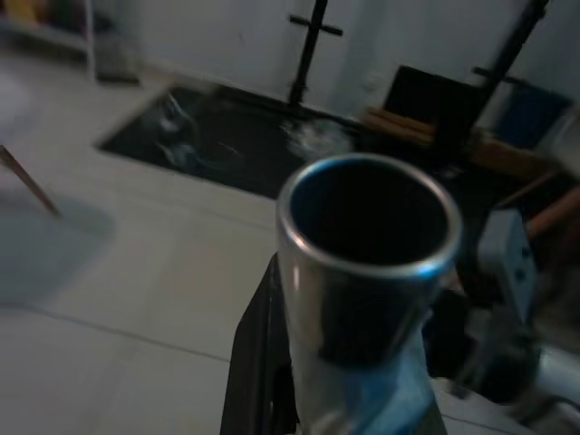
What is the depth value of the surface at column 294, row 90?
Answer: 1483 mm
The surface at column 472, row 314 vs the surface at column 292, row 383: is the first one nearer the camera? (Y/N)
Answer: N
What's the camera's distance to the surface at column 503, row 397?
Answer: 259 mm
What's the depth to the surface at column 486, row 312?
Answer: 242 mm
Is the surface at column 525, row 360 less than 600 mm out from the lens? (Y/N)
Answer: Y
